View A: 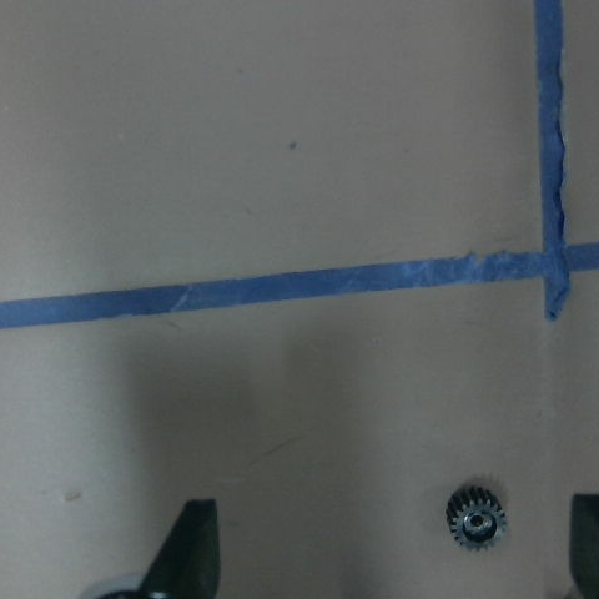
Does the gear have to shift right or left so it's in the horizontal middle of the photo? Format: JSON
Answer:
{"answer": "left"}
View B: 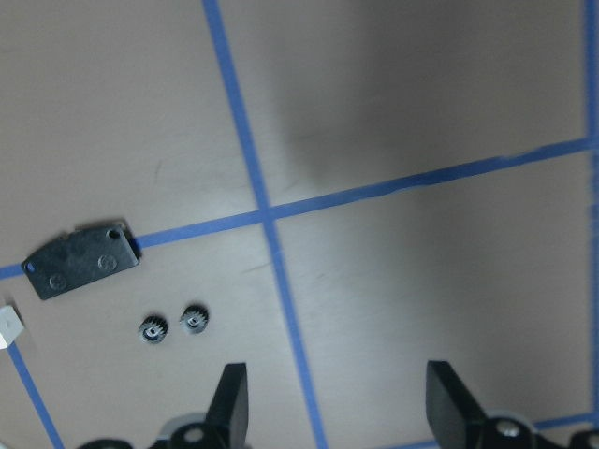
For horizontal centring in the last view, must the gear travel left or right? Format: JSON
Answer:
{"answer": "right"}
